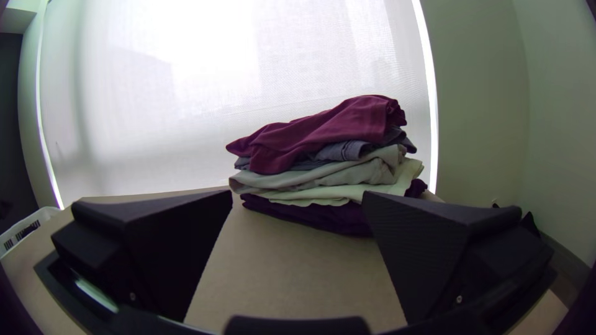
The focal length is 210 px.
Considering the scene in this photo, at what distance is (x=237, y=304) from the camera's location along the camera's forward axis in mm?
182

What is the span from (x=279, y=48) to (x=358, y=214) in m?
0.499

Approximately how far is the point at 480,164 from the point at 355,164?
56.9 cm

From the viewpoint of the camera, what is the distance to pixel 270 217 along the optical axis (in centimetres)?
37.3

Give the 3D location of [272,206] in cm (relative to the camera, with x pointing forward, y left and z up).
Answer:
(36.3, 4.6, -11.3)

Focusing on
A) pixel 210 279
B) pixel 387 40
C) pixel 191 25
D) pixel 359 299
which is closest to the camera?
pixel 359 299

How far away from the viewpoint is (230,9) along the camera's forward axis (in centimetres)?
52.8

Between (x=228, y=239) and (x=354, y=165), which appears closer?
(x=354, y=165)

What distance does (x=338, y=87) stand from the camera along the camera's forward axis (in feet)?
1.994

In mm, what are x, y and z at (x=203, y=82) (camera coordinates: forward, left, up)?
(569, 281, 177)

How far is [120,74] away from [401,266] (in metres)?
0.858

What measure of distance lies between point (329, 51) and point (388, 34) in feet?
0.704

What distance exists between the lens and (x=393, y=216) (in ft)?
0.248

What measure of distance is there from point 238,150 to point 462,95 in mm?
689

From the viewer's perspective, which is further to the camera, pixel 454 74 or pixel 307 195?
pixel 454 74

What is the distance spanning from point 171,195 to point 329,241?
0.492m

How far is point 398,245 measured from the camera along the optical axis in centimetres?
7.0

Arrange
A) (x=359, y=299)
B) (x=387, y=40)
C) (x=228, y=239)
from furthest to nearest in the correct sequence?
(x=387, y=40), (x=228, y=239), (x=359, y=299)

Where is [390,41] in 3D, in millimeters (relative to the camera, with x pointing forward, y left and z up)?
(589, -298, 324)

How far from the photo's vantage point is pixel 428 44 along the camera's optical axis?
1.947 ft

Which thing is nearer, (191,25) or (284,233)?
(284,233)

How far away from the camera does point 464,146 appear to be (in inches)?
21.94

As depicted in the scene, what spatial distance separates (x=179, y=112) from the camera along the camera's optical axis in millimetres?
578
